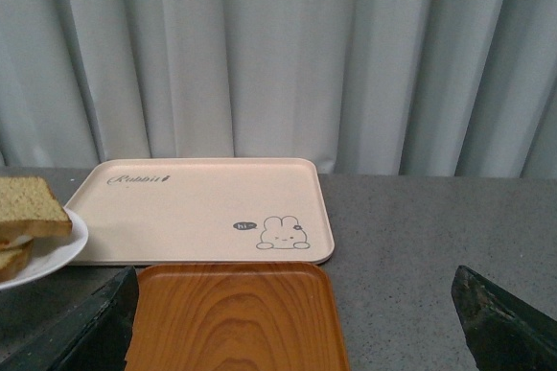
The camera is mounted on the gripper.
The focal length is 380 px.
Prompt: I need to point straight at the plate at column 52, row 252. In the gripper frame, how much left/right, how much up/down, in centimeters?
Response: Move the gripper 21.7 centimeters to the left and 18.0 centimeters down.

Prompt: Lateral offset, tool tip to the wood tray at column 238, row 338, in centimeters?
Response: Just about 2.6 centimeters to the left.

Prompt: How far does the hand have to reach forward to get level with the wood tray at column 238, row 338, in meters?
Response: 0.170 meters in the pointing direction.

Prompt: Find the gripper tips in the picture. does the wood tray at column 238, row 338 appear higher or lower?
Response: In the picture, the wood tray at column 238, row 338 appears lower than the gripper tips.

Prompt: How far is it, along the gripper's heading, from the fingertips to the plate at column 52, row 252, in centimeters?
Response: 22.6 centimeters.

